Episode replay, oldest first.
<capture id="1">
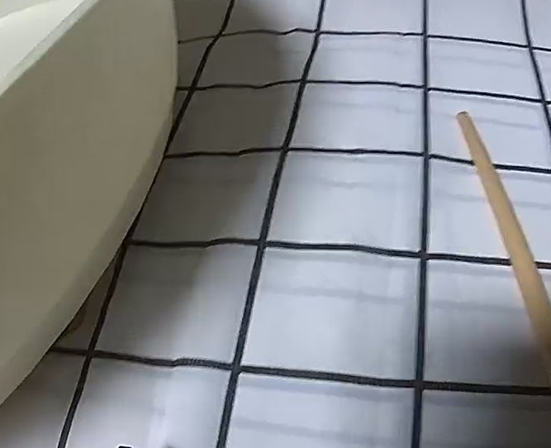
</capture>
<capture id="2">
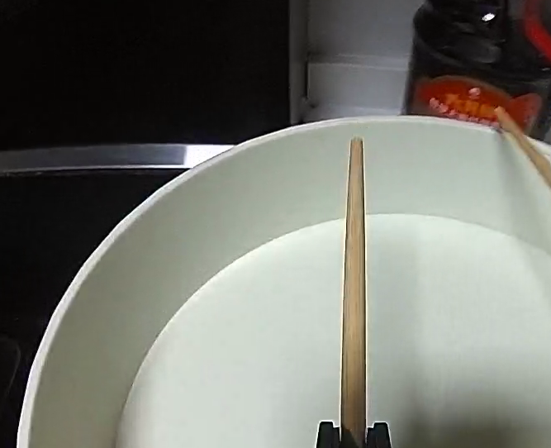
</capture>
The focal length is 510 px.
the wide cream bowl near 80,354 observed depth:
17.4 cm
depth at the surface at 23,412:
14.1 cm
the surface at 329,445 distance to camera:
10.8 cm
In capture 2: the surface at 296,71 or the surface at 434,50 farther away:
the surface at 296,71
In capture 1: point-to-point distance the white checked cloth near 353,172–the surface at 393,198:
1.7 cm
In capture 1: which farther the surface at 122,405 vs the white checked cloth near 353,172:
the white checked cloth near 353,172
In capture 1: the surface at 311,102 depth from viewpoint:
18.8 cm
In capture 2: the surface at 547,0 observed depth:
23.2 cm
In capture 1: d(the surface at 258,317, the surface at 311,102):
9.0 cm
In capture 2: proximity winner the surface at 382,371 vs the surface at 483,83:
the surface at 382,371
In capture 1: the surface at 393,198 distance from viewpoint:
15.4 cm
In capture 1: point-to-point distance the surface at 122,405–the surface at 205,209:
6.7 cm
